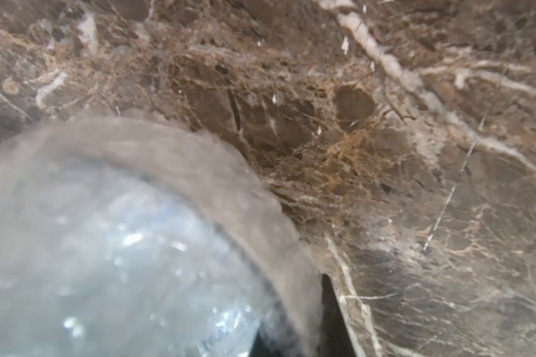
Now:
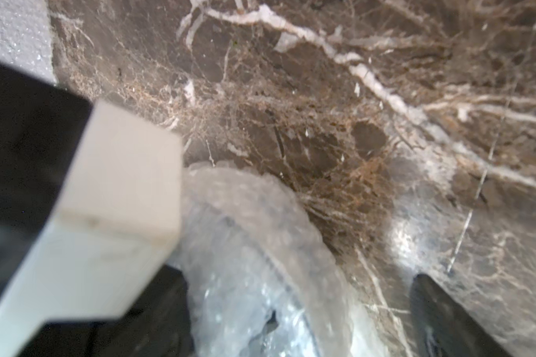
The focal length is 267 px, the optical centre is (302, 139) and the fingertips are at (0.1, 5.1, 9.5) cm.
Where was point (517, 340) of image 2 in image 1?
[479, 307]
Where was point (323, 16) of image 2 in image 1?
out of view
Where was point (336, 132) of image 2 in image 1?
[313, 99]
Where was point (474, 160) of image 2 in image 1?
[465, 131]
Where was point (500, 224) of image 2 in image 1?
[480, 196]
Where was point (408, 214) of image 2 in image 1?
[389, 193]
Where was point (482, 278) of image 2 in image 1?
[456, 252]
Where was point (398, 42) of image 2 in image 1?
out of view
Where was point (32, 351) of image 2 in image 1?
out of view
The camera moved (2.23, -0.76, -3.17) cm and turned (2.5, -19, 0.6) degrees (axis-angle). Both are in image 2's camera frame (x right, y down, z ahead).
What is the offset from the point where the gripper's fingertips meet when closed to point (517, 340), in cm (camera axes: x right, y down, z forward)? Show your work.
Match in image 1: (479, 307)
Lens distortion: small
Without the rotation = (479, 307) rotated by (-2.5, 19, -0.6) degrees = (666, 390)
Shift in x = 666 - 517 = 149 px
Pixels from centre = 666 - 302 = 364 px
Depth = (focal length * move right - pixels from centre * move ahead) / shift = (267 * 2.23 - 364 * (-3.17)) / 149 = (595.41 - (-1153.88)) / 149 = 1749.29 / 149 = 11.7 cm
Right of the camera: about 9.5 cm
Down from the camera: about 8.3 cm
Offset = (right, down, depth) - fingertips = (9.5, 8.3, 11.7) - (0.1, 5.1, 9.5) = (9.4, 3.2, 2.2) cm
Is that point where the fingertips would close? no
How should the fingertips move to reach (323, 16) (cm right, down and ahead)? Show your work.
Match in image 1: out of view, so can't triangulate
Estimated depth: about 12.0 cm
Right of the camera: about 0.9 cm
Down from the camera: about -5.1 cm
Offset = (right, down, depth) - fingertips = (0.9, -5.1, 12.0) - (0.1, 5.1, 9.5) = (0.8, -10.2, 2.5) cm
Is that point where the fingertips would close? no
